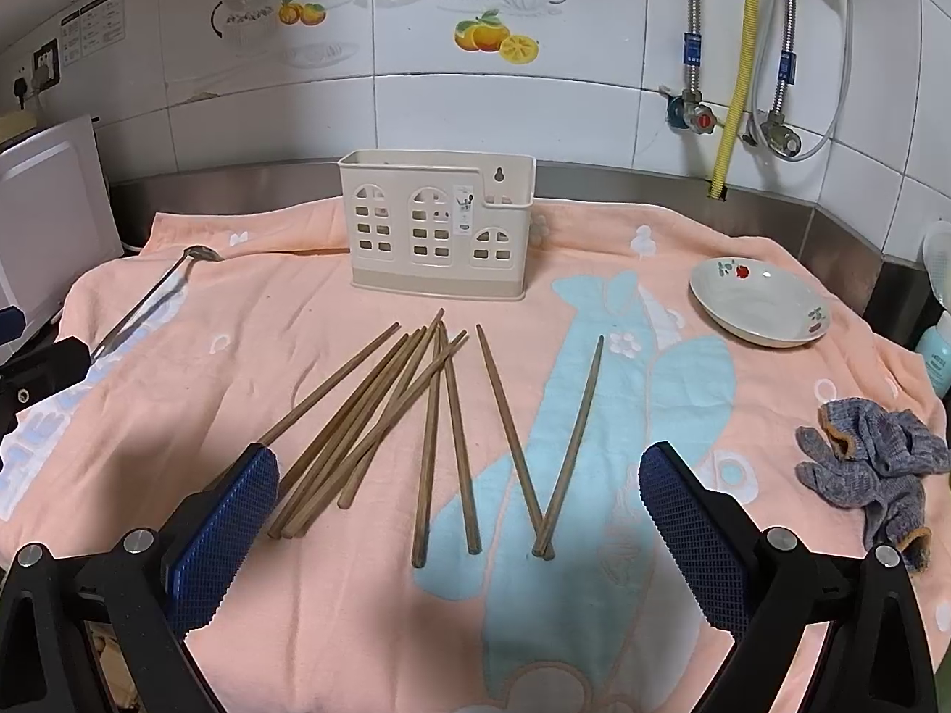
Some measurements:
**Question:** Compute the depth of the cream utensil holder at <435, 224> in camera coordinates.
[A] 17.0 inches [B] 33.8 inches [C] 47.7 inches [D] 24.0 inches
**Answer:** [A]

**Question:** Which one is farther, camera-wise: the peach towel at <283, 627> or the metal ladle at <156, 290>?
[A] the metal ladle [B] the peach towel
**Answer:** [A]

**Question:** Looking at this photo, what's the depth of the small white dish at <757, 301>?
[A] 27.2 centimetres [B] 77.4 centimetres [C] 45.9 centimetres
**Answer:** [C]

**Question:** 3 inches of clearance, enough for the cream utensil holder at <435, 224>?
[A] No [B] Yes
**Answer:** [A]

